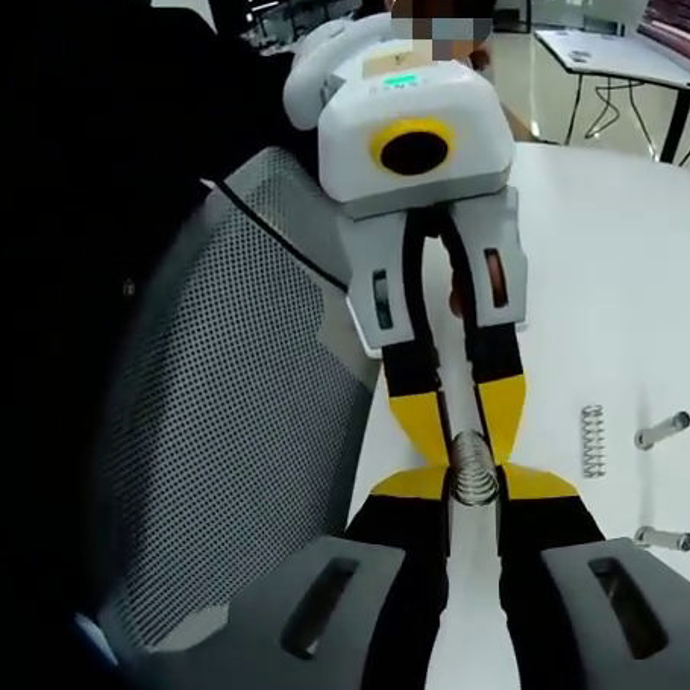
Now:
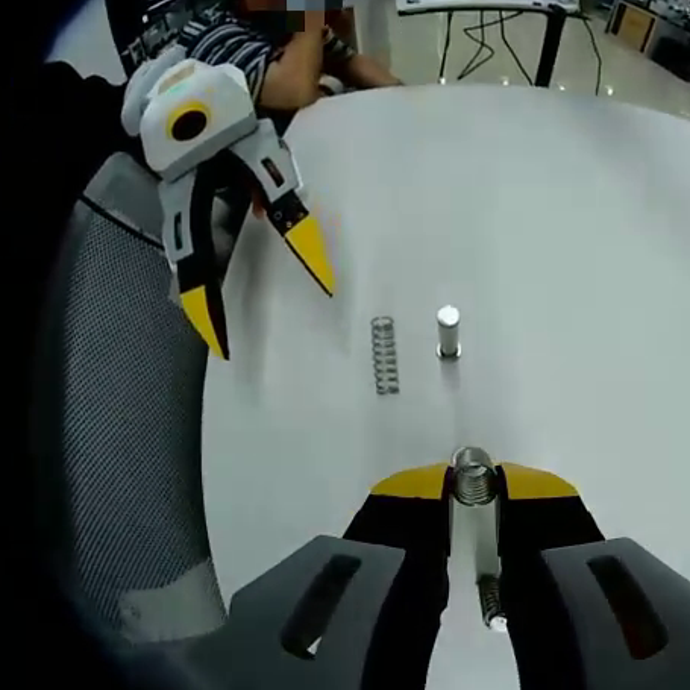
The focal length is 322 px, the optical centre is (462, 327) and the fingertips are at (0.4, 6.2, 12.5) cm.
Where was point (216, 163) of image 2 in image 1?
[426, 213]
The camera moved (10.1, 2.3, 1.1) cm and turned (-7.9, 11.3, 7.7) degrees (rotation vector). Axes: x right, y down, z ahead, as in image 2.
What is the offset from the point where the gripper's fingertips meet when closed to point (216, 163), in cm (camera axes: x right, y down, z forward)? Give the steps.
In image 1: (426, 213)
Lens distortion: too large to triangulate
Estimated depth ~ 14.5 cm
Right of the camera ~ -16.3 cm
Down from the camera ~ -10.9 cm
From the fingertips = (right, down, depth) - fingertips = (-16.3, -10.9, 14.5) - (0.4, 6.2, 12.5) = (-16.7, -17.1, 2.0) cm
Between the fingers? no
